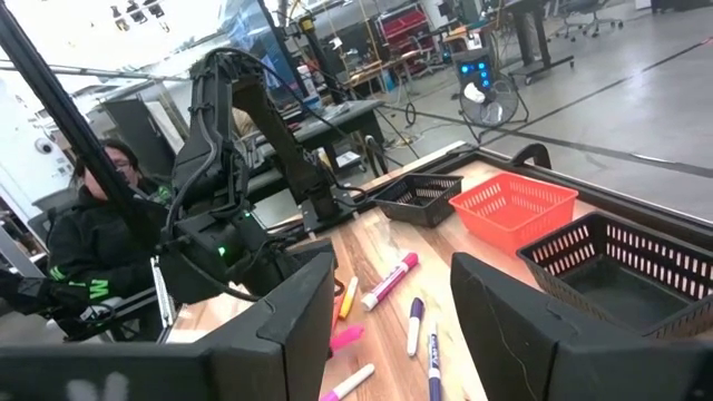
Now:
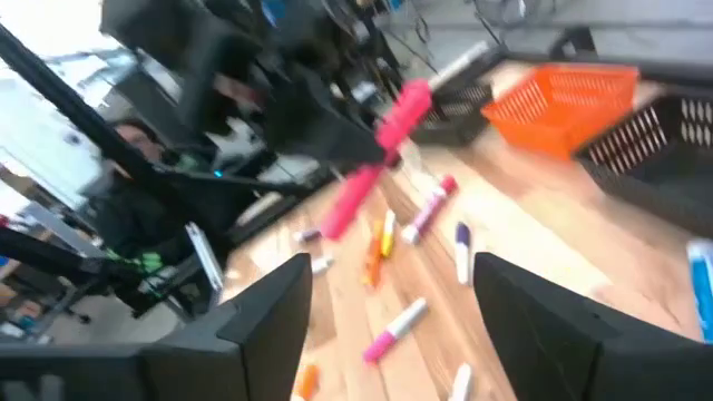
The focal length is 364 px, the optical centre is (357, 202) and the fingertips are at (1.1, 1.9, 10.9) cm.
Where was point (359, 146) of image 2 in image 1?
[336, 213]
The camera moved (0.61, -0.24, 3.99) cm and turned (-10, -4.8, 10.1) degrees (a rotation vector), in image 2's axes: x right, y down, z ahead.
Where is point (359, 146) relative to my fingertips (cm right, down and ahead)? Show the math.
Match in image 1: (336, 213)
Lens distortion: small
Without the rotation = (336, 213) rotated by (10, 4.8, -10.1) degrees = (363, 150)
Disparity in x = 363 - 359 = 4 px, too small to triangulate
Depth by eye: about 23.5 cm
Right of the camera = (x - centre x) * depth / focal length = (359 - 357) * 23.5 / 364 = 0.1 cm
Down from the camera = (y - centre y) * depth / focal length = (146 - 202) * 23.5 / 364 = -3.6 cm
From the fingertips = (right, down, depth) - fingertips = (0.1, -3.6, 23.5) - (1.1, 1.9, 10.9) = (-1.0, -5.5, 12.6) cm
Would the fingertips close on that exact spot? no
